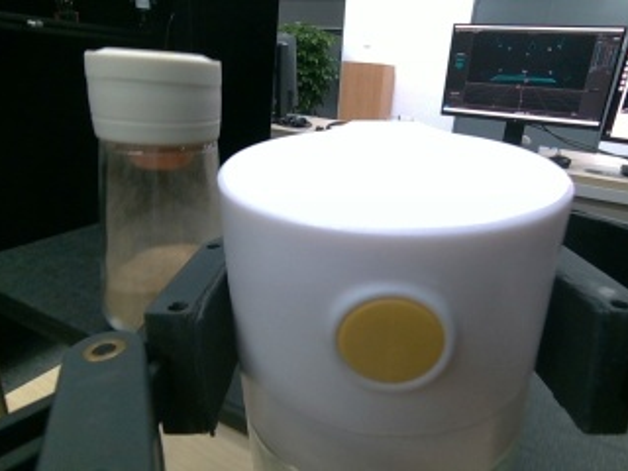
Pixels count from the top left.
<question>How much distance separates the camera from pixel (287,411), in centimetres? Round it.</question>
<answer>7 cm</answer>
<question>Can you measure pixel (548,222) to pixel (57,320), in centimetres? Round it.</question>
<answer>24 cm</answer>
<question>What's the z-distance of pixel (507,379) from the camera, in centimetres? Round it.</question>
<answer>7 cm</answer>
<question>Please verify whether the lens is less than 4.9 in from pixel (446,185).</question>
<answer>Yes</answer>
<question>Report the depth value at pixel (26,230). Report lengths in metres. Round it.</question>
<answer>1.23 m</answer>
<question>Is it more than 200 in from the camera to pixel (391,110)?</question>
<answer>No</answer>
